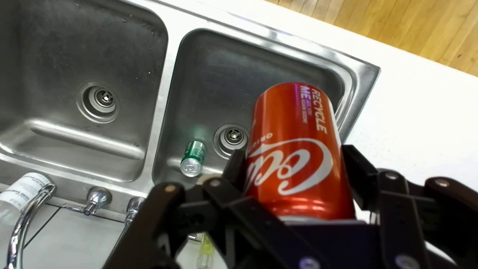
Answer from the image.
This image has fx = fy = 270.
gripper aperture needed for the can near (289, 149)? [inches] About 2.0 in.
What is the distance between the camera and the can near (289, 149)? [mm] About 137 mm.
